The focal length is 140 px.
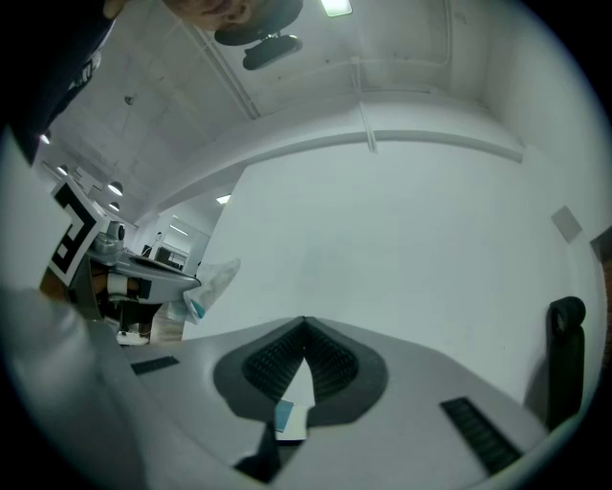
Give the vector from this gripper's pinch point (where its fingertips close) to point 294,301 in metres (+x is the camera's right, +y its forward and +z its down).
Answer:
(-0.045, 0.430, 0.167)

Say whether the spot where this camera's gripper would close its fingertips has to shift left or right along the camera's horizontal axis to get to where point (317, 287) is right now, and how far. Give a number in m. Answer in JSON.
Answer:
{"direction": "right", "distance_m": 0.047}

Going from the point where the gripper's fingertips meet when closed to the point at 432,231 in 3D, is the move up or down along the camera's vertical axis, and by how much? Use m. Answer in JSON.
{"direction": "up", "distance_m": 0.108}

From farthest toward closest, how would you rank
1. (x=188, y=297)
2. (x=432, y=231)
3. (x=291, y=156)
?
(x=291, y=156), (x=432, y=231), (x=188, y=297)

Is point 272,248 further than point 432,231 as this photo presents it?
Yes

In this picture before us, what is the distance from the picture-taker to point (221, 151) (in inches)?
61.36

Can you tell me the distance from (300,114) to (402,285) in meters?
1.76

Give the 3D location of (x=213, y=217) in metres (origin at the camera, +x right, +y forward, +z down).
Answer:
(-2.871, 3.934, -0.845)

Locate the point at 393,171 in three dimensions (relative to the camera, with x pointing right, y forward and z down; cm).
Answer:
(43.3, 61.6, -36.9)

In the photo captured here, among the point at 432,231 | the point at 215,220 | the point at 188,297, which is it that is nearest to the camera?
the point at 188,297

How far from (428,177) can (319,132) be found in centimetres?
78.0

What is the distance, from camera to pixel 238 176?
51.25 inches

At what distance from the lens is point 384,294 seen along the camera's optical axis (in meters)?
0.44

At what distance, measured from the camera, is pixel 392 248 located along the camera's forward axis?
490mm

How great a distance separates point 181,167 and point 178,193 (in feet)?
5.57

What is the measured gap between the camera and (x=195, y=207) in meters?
3.45

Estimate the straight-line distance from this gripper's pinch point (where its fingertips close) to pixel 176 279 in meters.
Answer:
0.15

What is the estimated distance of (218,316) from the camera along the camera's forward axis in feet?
2.04

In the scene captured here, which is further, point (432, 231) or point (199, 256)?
point (199, 256)

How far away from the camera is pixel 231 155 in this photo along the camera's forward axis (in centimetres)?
130.4

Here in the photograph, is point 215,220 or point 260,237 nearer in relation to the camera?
point 260,237

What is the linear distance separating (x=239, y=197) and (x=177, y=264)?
15.549 feet

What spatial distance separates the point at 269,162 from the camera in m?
1.02

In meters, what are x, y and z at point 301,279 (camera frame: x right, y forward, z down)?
(-0.022, 0.562, 0.138)

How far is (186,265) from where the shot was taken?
11.278 feet

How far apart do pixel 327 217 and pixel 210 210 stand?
4450 mm

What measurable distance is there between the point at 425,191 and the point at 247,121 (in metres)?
2.63
